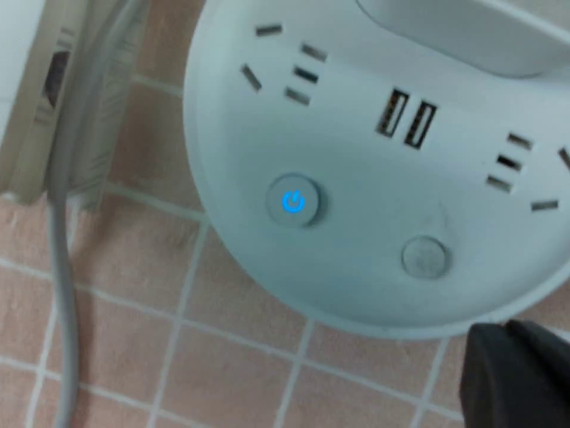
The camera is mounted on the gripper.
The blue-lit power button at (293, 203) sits 16.3 cm from the camera.
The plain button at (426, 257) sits 16.2 cm from the camera.
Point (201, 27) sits 16.3 cm from the camera.
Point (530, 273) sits 16.4 cm from the camera.
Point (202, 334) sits 20.5 cm from the camera.
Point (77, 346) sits 20.8 cm from the camera.
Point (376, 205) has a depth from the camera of 16.2 cm.
